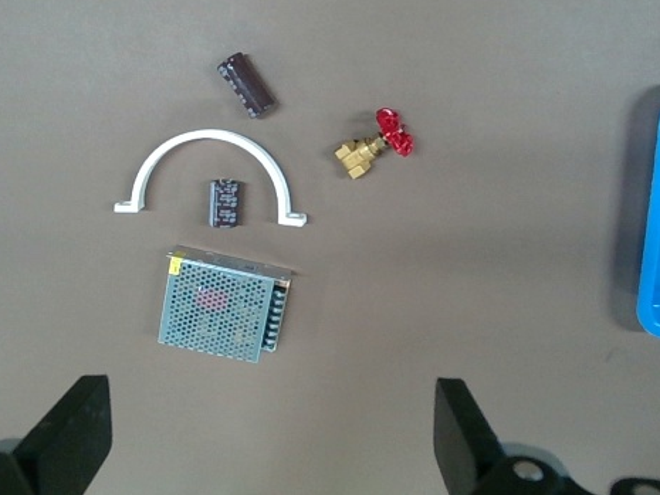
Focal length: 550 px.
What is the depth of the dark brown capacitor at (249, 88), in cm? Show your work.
True span ≈ 6.4 cm
Endpoints: (228, 58), (265, 111)
Span in the image = √((265 − 228)² + (111 − 58)²) = 65 px
Distance = focal length × true span ÷ span in the image = 550 × 6.4 ÷ 65 = 54.2 cm
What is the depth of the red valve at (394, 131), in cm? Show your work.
True span ≈ 5.0 cm
Endpoints: (382, 110), (408, 155)
Span in the image = √((408 − 382)² + (155 − 110)²) = 52 px
Distance = focal length × true span ÷ span in the image = 550 × 5.0 ÷ 52 = 52.9 cm
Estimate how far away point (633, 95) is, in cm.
55.0
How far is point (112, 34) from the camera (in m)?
0.557
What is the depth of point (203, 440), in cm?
64.6
